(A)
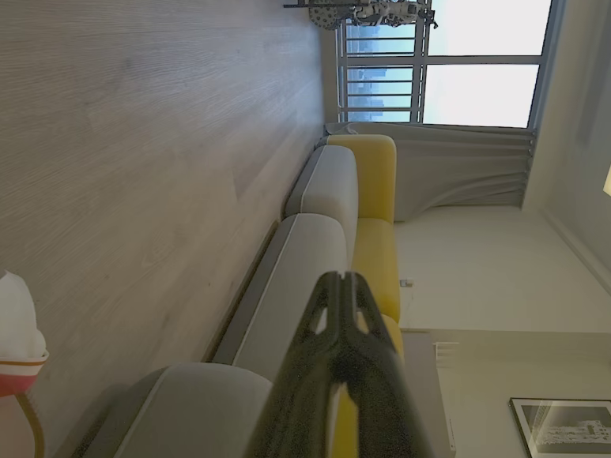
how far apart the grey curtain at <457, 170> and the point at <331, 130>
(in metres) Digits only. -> 1.30
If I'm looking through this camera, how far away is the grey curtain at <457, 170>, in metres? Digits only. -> 3.63
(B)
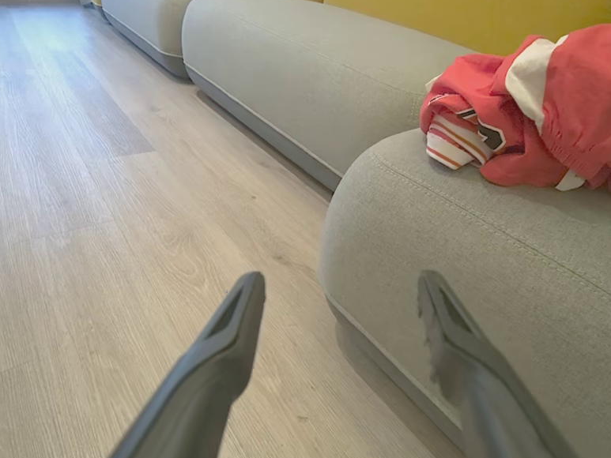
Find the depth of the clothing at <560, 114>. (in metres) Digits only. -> 0.31
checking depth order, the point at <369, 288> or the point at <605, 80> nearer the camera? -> point at <605, 80>
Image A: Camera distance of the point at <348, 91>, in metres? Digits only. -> 3.76
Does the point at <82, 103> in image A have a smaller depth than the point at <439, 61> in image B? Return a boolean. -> true
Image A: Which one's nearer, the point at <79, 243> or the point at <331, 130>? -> point at <79, 243>
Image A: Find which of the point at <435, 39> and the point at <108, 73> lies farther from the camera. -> point at <435, 39>
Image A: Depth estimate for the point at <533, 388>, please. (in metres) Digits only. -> 2.27
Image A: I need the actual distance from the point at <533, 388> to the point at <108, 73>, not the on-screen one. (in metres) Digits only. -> 2.70
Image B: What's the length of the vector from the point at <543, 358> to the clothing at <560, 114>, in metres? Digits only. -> 0.21
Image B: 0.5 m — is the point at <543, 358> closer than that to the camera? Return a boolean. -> true
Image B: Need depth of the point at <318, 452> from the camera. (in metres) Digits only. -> 0.49
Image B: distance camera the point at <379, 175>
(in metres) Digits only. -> 0.45
